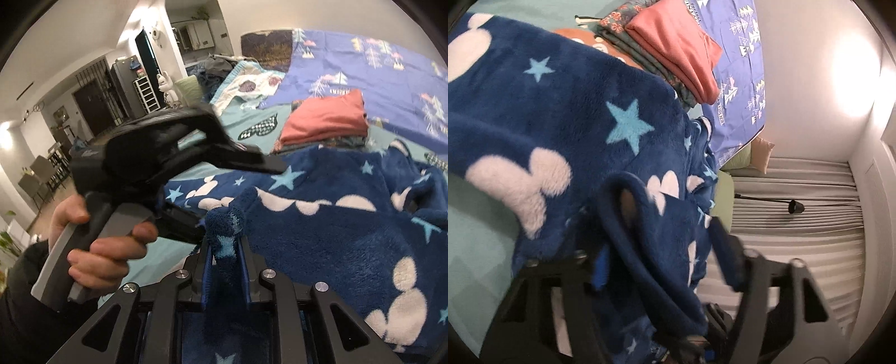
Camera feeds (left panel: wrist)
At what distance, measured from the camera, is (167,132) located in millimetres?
91

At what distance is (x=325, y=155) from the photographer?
218mm

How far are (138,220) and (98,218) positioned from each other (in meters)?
0.029

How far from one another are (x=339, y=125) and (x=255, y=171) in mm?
241

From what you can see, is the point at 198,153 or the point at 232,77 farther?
the point at 232,77

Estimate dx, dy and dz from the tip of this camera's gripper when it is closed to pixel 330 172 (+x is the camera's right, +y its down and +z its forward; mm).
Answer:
(141, -69, 71)

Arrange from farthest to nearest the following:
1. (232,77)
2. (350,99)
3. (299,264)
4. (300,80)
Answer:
(232,77), (300,80), (350,99), (299,264)

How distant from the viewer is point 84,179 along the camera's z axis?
9.0cm

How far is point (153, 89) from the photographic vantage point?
3.164 meters

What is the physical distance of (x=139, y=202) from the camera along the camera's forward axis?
0.356ft

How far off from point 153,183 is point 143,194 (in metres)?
0.011

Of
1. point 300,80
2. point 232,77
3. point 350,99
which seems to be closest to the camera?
point 350,99

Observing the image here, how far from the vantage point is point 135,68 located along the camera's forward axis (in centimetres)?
272.7

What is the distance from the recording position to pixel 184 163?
11.2 centimetres

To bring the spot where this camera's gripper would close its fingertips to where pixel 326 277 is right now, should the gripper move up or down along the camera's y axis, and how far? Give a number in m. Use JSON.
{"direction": "down", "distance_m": 0.023}

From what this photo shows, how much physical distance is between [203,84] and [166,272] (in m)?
1.059

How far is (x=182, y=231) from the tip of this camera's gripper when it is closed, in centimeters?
5.8

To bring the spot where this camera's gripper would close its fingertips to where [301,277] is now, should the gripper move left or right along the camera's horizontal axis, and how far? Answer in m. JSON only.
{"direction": "right", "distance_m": 0.057}

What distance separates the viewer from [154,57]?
2.370 m

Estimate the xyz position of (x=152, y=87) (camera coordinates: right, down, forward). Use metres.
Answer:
(-1.638, -2.496, 3.130)

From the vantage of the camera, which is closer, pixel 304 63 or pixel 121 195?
pixel 121 195

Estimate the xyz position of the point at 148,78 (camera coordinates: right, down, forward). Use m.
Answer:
(-1.715, -2.690, 2.948)

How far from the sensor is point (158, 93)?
323.9 cm

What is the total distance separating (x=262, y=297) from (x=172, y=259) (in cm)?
18.7

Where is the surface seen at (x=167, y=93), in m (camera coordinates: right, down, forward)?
(-0.990, -1.772, 2.466)

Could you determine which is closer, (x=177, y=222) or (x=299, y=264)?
(x=299, y=264)

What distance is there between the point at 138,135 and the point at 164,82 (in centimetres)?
305.6
